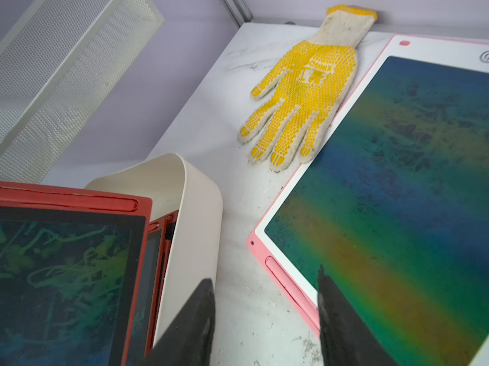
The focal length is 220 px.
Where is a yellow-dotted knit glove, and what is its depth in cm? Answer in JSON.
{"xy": [314, 72], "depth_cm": 29.8}
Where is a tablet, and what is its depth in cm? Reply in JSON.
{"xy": [434, 207], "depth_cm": 18.0}
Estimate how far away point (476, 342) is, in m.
0.14
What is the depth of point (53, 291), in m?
0.17
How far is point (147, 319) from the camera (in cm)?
25.7
